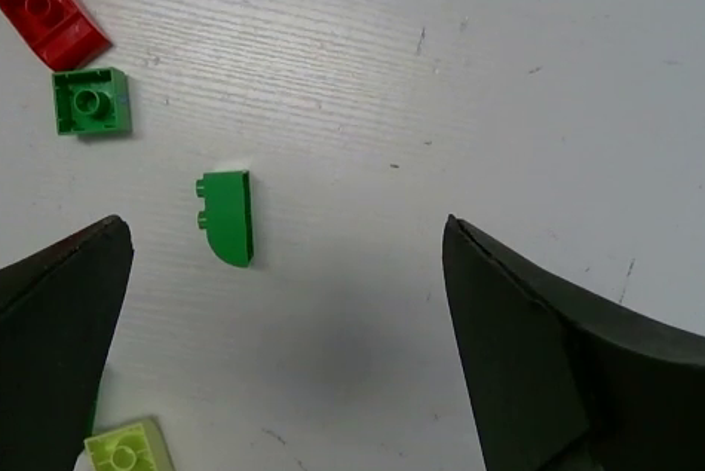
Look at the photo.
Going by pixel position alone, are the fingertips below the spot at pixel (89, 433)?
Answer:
no
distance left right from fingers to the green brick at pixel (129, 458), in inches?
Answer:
left: 3.5
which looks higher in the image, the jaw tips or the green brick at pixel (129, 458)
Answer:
the jaw tips
